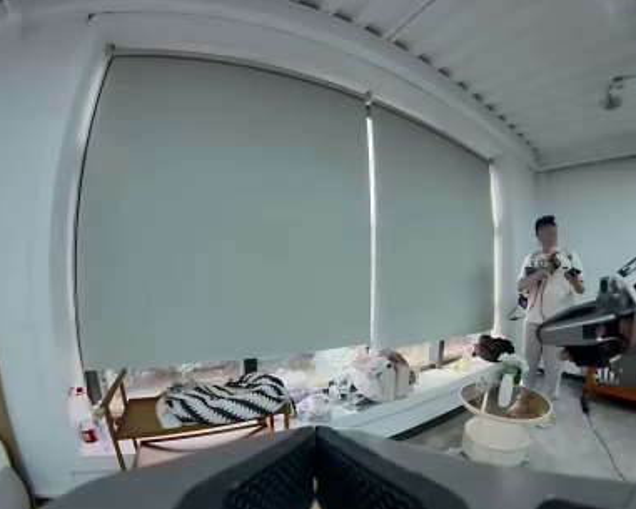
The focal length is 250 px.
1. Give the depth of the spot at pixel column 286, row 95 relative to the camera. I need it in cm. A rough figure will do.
154 centimeters
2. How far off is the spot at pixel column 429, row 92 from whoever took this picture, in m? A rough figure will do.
1.84 meters
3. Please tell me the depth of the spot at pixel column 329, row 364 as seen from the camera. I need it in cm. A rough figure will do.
171 centimeters
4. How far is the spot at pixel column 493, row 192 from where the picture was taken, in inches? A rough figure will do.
99 inches
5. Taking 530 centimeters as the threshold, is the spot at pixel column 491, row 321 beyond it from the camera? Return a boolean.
false
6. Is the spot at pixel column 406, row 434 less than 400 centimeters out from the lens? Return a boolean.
true
